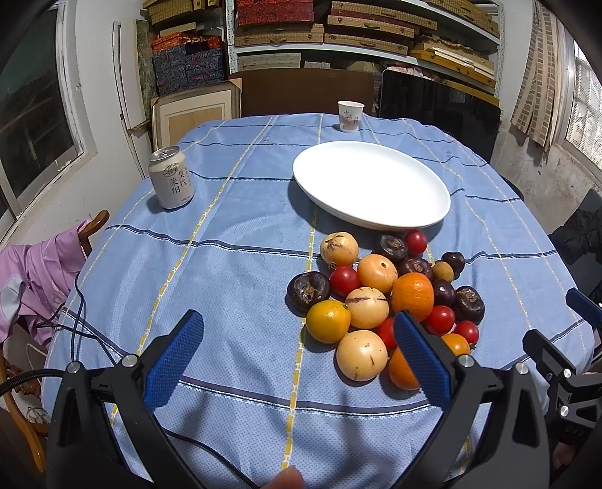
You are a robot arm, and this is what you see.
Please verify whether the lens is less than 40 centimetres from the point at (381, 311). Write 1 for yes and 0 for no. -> 1
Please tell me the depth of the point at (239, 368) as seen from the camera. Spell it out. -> eighteen centimetres
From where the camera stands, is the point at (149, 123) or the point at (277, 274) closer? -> the point at (277, 274)
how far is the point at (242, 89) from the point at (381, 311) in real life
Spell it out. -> one hundred forty-nine centimetres
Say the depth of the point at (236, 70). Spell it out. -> one hundred eleven centimetres
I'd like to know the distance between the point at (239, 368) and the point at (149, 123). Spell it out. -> one hundred seventy-seven centimetres
